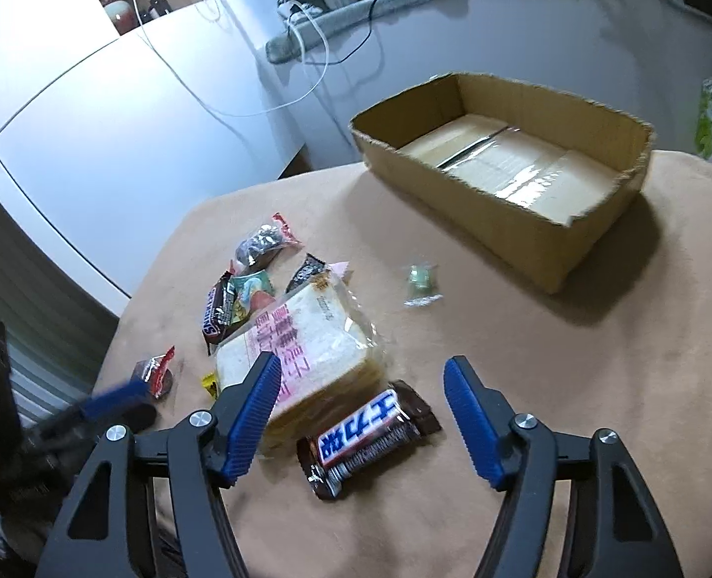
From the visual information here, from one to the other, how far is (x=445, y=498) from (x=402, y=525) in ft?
0.090

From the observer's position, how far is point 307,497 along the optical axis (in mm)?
154

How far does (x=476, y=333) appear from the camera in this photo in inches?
7.06

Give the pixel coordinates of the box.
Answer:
(462, 180)

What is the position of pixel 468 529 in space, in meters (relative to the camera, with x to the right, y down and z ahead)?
(0.057, 0.124, 0.113)

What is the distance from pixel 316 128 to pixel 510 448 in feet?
2.813

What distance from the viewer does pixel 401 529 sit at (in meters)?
0.126

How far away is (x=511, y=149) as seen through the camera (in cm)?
25.9

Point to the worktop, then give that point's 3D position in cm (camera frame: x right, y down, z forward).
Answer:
[557, 414], at (10.8, 6.9, 12.9)

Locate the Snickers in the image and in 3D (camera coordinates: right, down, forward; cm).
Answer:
[365,436], at (0.5, 7.7, 14.7)

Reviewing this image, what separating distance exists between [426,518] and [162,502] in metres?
0.221

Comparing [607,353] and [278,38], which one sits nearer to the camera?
[607,353]

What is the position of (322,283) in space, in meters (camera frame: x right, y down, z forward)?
(-0.022, -0.004, 0.204)

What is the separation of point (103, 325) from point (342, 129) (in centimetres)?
71.4

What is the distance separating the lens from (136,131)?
38.2 centimetres

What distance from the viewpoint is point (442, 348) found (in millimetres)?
182

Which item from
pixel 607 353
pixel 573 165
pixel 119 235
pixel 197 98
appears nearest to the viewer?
pixel 607 353

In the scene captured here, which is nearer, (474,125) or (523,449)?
(523,449)

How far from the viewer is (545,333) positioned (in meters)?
0.159

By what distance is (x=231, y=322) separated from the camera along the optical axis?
0.253 meters
